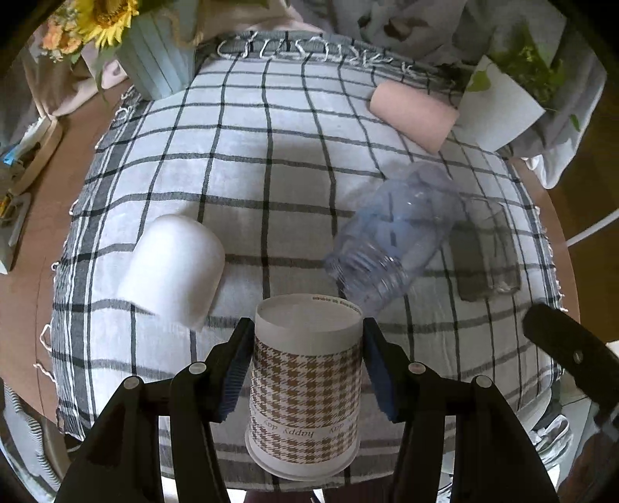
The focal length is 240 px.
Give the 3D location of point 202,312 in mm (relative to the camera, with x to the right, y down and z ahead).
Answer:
(-66, 32, 140)

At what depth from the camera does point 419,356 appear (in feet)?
0.590

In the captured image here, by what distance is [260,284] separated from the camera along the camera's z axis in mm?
184

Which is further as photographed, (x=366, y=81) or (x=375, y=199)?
(x=366, y=81)

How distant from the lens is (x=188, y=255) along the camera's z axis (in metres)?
0.129

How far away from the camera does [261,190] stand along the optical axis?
0.210m

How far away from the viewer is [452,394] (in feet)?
0.201

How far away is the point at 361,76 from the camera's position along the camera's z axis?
309mm

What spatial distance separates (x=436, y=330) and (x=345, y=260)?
120mm

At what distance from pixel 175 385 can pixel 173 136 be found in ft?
0.900

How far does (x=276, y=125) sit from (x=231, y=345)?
9.64 inches

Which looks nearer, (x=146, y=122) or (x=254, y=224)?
(x=254, y=224)

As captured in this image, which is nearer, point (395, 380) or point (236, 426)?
point (395, 380)

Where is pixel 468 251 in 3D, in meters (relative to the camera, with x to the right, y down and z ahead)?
(0.180, -0.012, 0.221)

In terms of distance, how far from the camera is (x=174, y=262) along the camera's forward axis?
0.403ft

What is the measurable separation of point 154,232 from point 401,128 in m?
0.293

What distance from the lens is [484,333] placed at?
0.635 ft

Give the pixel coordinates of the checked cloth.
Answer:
[271,154]
